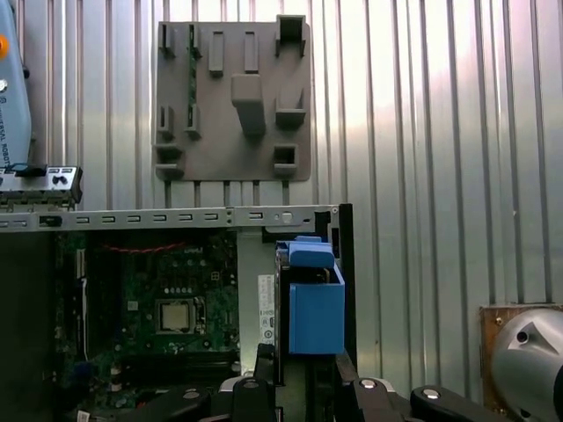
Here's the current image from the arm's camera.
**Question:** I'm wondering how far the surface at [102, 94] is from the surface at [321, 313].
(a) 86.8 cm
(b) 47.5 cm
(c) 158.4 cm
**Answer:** b

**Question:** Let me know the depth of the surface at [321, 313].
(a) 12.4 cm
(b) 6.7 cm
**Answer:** a

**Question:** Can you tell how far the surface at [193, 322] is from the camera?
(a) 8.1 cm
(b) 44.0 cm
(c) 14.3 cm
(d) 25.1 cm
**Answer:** b

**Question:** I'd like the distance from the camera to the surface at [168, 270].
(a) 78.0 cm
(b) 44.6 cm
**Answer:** b

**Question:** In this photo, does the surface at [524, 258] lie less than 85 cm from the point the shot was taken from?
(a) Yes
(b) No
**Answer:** a

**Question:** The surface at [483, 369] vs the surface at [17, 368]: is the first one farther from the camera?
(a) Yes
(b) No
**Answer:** a

